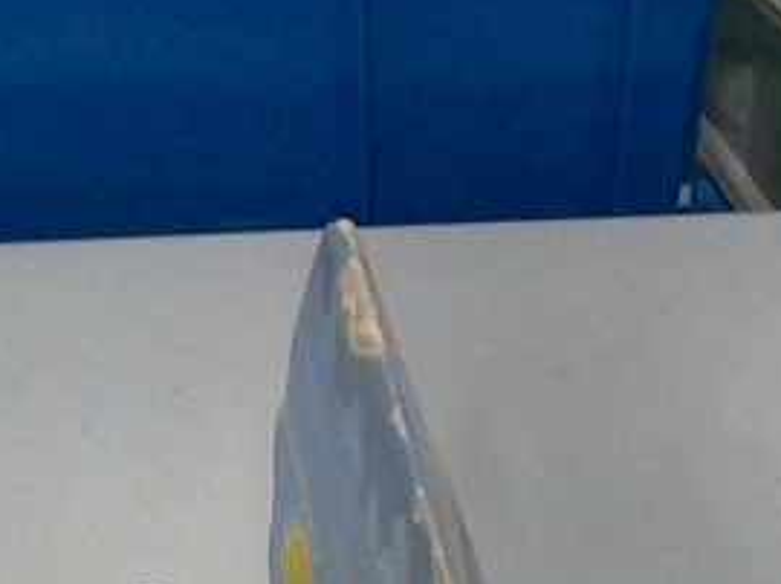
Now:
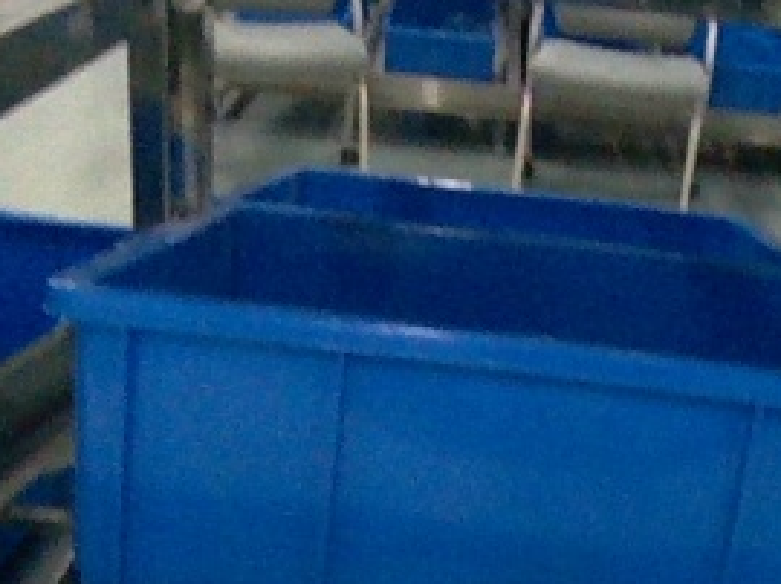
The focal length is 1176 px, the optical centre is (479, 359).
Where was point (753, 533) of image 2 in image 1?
[391, 24]
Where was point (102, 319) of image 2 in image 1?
out of view
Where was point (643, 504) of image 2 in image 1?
[239, 5]
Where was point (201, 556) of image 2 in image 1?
out of view
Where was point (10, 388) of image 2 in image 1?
out of view
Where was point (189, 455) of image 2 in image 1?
out of view
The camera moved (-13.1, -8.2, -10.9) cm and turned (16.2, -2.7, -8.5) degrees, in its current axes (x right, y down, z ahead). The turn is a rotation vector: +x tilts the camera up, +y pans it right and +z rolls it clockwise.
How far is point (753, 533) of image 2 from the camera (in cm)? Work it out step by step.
Same point in image 1: (391, 24)
Lens distortion: small
Without the rotation = (391, 24) rotated by (-16.2, 2.7, 8.5) degrees = (473, 359)
Parallax in x = 473 - 753 = -280 px
Pixels from centre = 473 - 479 = -6 px
Depth = (focal length * move right - pixels from centre * move ahead) / parallax = (1176 * (-13.1) - (-6) * (-10.9)) / (-280) = (-15405.6 - 65.4) / (-280) = -15471 / (-280) = 55.3 cm
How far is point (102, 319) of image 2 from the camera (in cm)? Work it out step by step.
Same point in image 1: out of view, so can't triangulate
Depth by eye ≈ 52.5 cm
